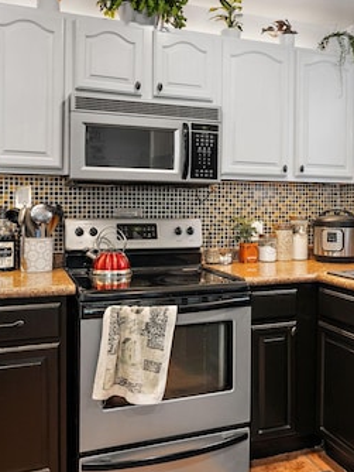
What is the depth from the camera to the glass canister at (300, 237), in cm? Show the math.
Opposite edges: (299, 219), (299, 260)
True size parallel to the image plane ≈ 26.0 cm
Apparent size = 260 - 219 = 41 px
Focal length ≈ 470 px
Distance from the camera = focal length · true size / apparent size = 470 · 26.0 / 41 = 298.0 cm
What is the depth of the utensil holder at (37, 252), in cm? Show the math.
Opposite edges: (37, 237), (37, 272)
True size parallel to the image plane ≈ 17.5 cm
Apparent size = 272 - 237 = 35 px
Distance from the camera = focal length · true size / apparent size = 470 · 17.5 / 35 = 235.0 cm
